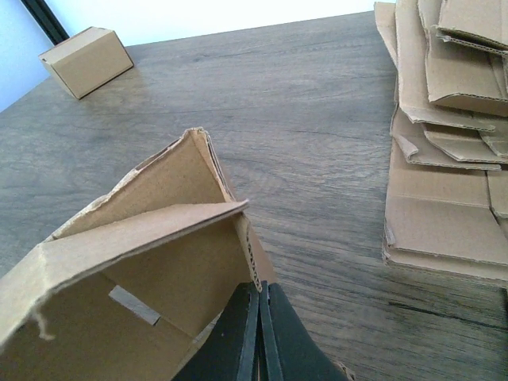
Input: I'm curious how wide the box at 85,61 is. Measure in inches. A rough figure will do. Tell me briefly.
Output: About 5 in.
